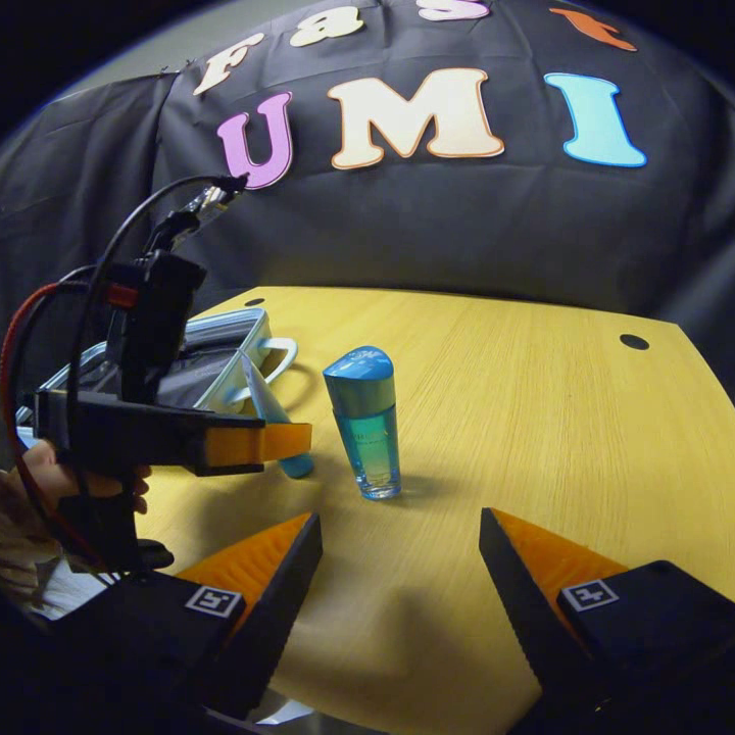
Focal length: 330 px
- Tell me if the blue bottle near column 360, row 374 is wider than 8 cm.
- no
- I want to know how far the blue bottle near column 360, row 374 is from the camera. I need it in centimeters.
- approximately 19.2 cm
